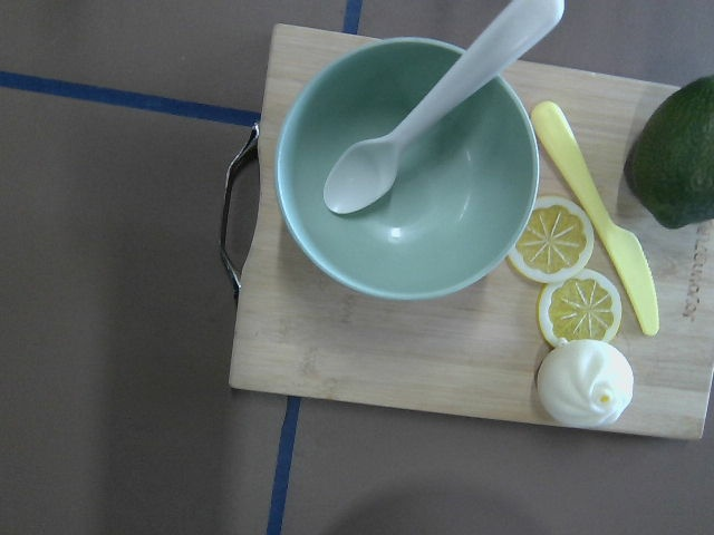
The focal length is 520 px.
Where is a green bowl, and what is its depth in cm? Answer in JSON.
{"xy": [452, 216], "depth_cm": 31.1}
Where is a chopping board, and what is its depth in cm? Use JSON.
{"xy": [462, 353], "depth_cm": 34.9}
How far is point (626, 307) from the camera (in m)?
0.35
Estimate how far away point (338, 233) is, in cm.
30.7
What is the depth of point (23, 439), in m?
0.34
